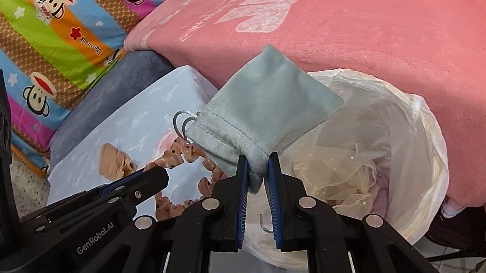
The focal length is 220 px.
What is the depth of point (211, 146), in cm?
13.3
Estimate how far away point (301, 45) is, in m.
0.32
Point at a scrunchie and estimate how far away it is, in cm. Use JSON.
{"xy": [173, 158], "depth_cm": 15.7}
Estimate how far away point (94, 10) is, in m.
0.77
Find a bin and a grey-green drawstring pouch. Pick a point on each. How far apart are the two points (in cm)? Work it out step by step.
Bin: at (414, 119), depth ≈ 19.7 cm
Grey-green drawstring pouch: at (267, 105), depth ≈ 13.6 cm
Offset across the image ≈ 16.9 cm
Depth offset = 19.7 - 13.6 = 6.1 cm
Distance = √(offset across the image² + depth offset²) = √(16.9² + 6.1²) = 18.0 cm
